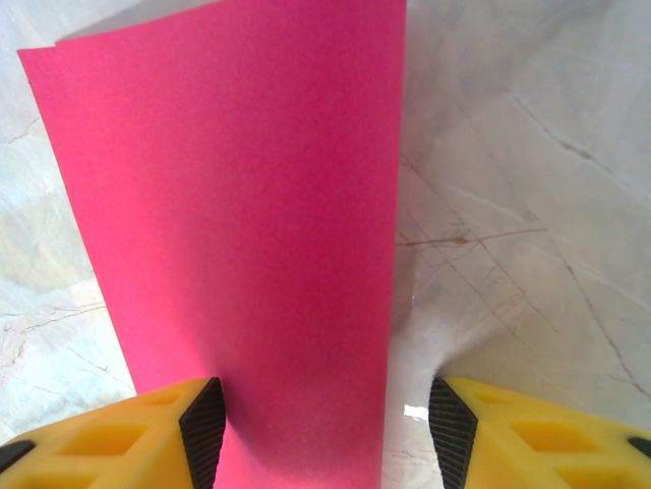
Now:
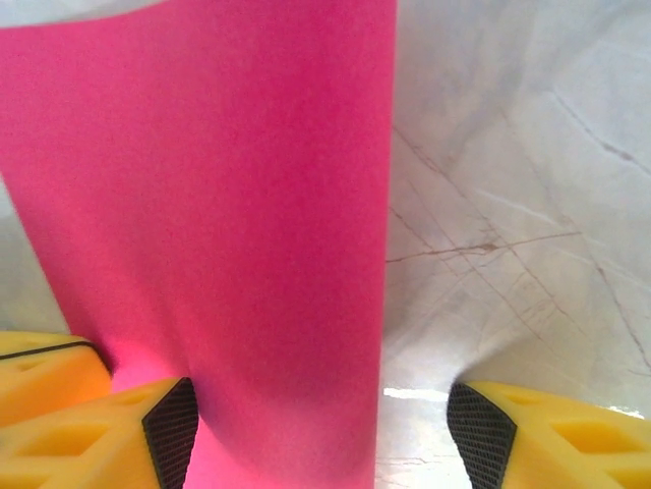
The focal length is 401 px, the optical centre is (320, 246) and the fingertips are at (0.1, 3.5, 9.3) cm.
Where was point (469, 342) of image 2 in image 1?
[447, 335]
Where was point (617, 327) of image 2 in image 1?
[592, 328]
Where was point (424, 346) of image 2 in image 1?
[406, 337]
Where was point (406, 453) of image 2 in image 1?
[393, 445]
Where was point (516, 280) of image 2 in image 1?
[487, 274]
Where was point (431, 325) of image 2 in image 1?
[411, 315]
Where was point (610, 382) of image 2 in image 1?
[591, 387]
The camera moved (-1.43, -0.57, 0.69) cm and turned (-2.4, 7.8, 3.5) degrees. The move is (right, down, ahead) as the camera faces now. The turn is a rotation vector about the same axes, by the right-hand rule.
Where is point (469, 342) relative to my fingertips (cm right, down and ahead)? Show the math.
Same point in image 1: (447, 335)
Lens distortion: small
With the camera's turn undone = (447, 335) rotated by (2.4, -7.8, -3.5) degrees = (393, 309)
Shift in x = 393 - 469 = -76 px
Pixels from centre = 393 - 320 = 73 px
Depth = (focal length * move right - pixels from centre * move ahead) / shift = (401 * (-1.43) - 73 * 0.69) / (-76) = (-573.43 - 50.37) / (-76) = -623.8 / (-76) = 8.2 cm
Right of the camera = (x - centre x) * depth / focal length = (469 - 320) * 8.2 / 401 = 3.0 cm
Down from the camera = (y - centre y) * depth / focal length = (342 - 246) * 8.2 / 401 = 2.0 cm
Offset = (right, down, depth) - fingertips = (3.0, 2.0, 8.2) - (0.1, 3.5, 9.3) = (2.9, -1.5, -1.1) cm
Between the fingers? maybe
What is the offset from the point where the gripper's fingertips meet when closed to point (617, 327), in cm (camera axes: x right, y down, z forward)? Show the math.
Same point in image 1: (592, 328)
Lens distortion: small
With the camera's turn undone = (592, 328) rotated by (2.4, -7.8, -3.5) degrees = (521, 291)
Shift in x = 521 - 617 = -96 px
Pixels from centre = 521 - 320 = 201 px
Depth = (focal length * move right - pixels from centre * move ahead) / shift = (401 * (-1.43) - 201 * 0.69) / (-96) = (-573.43 - 138.69) / (-96) = -712.12 / (-96) = 7.4 cm
Right of the camera = (x - centre x) * depth / focal length = (617 - 320) * 7.4 / 401 = 5.5 cm
Down from the camera = (y - centre y) * depth / focal length = (327 - 246) * 7.4 / 401 = 1.5 cm
Offset = (right, down, depth) - fingertips = (5.5, 1.5, 7.4) - (0.1, 3.5, 9.3) = (5.4, -2.0, -1.9) cm
Between the fingers? no
